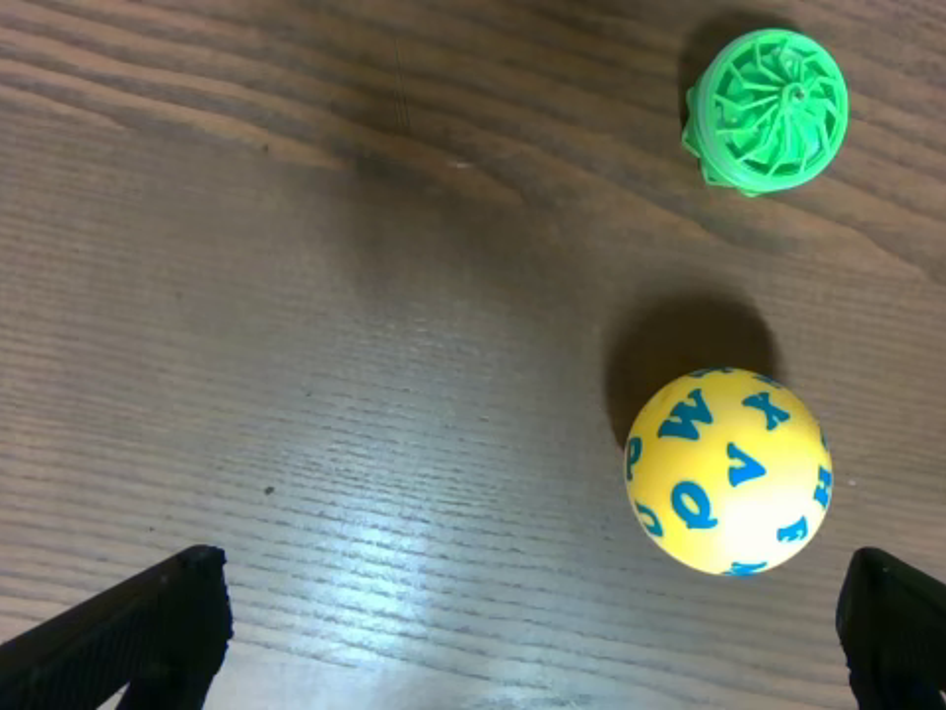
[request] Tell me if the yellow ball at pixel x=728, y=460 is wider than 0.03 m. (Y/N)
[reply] Y.
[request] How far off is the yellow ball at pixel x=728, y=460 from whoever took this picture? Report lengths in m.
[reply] 0.182 m.
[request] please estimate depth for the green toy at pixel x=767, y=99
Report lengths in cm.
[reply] 20.5 cm.
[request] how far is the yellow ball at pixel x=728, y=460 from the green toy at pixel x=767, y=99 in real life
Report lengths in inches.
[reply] 4.6 in.
